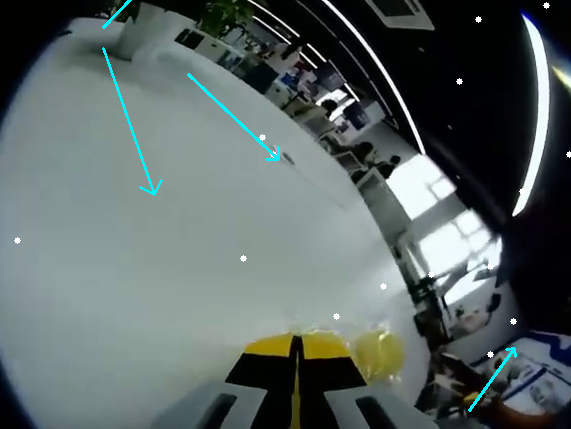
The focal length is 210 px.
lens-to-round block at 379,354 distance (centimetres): 19
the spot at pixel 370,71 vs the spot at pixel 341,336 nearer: spot at pixel 341,336
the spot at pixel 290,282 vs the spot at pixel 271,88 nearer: spot at pixel 290,282
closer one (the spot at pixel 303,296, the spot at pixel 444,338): spot at pixel 303,296
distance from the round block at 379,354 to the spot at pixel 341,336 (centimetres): 6
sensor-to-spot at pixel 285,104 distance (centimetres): 306
